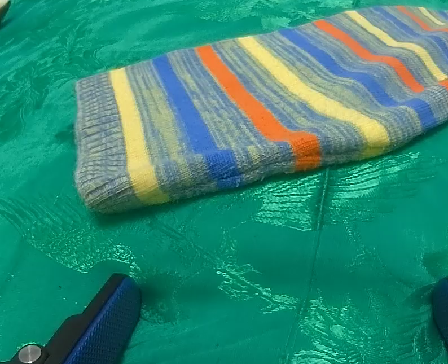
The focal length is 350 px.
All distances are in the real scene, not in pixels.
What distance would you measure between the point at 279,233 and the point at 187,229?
30 millimetres

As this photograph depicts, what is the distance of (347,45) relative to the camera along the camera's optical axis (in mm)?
170

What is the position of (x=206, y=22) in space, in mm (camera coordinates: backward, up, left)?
(-222, 108, 15)

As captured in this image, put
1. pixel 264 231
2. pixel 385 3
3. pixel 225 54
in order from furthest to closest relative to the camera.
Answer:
pixel 385 3, pixel 225 54, pixel 264 231

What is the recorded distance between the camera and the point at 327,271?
0.096m

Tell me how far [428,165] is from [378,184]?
24 mm

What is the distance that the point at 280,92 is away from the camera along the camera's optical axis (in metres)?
0.145

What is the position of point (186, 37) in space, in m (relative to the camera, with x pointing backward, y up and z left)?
(-0.209, 0.091, 0.027)

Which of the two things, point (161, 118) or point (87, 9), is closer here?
point (161, 118)

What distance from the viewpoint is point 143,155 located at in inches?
4.87

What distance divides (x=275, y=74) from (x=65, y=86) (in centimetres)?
12.7

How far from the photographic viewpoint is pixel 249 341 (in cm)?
8.7

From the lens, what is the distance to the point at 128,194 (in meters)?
0.115

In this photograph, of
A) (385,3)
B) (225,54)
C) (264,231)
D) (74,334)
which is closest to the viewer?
(74,334)

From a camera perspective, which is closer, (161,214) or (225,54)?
(161,214)

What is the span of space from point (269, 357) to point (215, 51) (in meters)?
0.148

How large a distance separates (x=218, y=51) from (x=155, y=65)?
0.034 metres

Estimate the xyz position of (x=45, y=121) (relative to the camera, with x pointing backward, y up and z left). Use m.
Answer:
(-0.171, 0.032, 0.098)

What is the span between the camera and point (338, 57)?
0.162 metres

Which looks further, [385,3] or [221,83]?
[385,3]

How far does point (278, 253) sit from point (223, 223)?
2.1cm

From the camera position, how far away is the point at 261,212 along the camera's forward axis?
0.113 meters

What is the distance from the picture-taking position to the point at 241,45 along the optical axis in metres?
0.179
